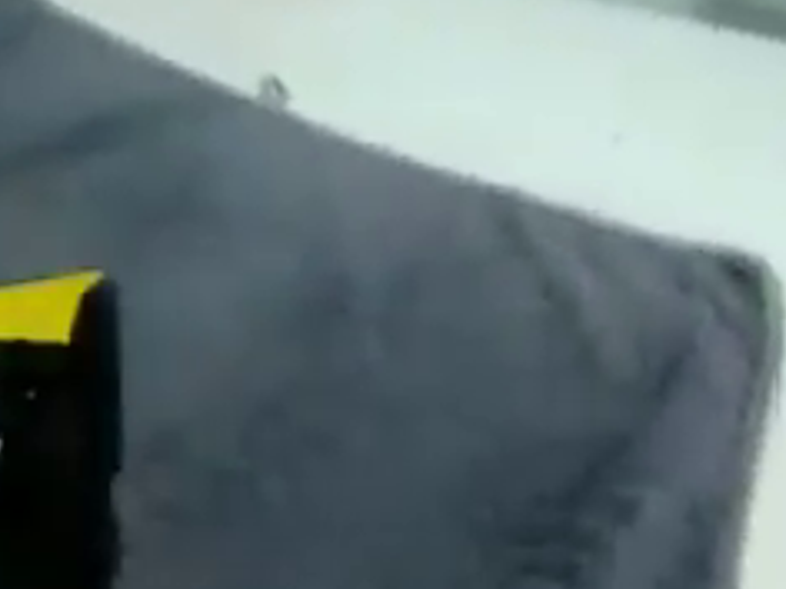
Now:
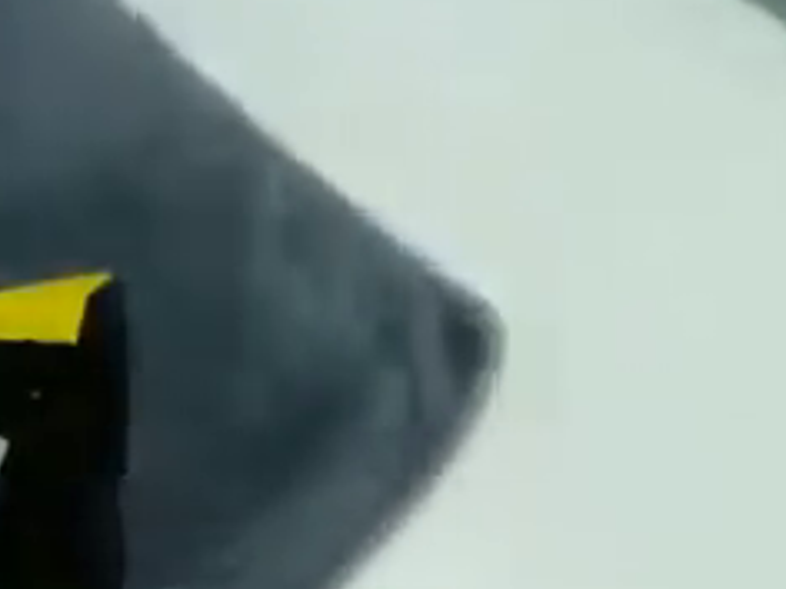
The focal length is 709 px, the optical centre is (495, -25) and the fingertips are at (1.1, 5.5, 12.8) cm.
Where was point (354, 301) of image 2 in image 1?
[650, 274]
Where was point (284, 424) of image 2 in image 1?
[658, 367]
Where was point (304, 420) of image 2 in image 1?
[666, 352]
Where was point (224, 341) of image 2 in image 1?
[568, 332]
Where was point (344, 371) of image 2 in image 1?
[672, 316]
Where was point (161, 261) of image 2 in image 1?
[486, 302]
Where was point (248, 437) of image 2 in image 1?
[632, 376]
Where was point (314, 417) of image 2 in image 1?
[672, 348]
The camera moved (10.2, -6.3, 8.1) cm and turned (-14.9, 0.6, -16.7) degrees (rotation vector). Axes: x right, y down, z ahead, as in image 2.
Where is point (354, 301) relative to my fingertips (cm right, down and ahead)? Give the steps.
In image 1: (650, 274)
Lens distortion: too large to triangulate
Depth ≈ 28.3 cm
Right of the camera ≈ -6.2 cm
Down from the camera ≈ 14.3 cm
Offset = (right, down, depth) − fingertips = (-6.2, 14.3, 28.3) − (1.1, 5.5, 12.8) = (-7.3, 8.8, 15.5) cm
Between the fingers? no
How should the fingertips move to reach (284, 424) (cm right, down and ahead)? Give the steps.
In image 1: (658, 367)
Lens distortion: too large to triangulate
Depth ≈ 21.4 cm
Right of the camera ≈ -7.8 cm
Down from the camera ≈ 16.5 cm
Offset = (right, down, depth) − fingertips = (-7.8, 16.5, 21.4) − (1.1, 5.5, 12.8) = (-8.9, 11.0, 8.6) cm
Between the fingers? no
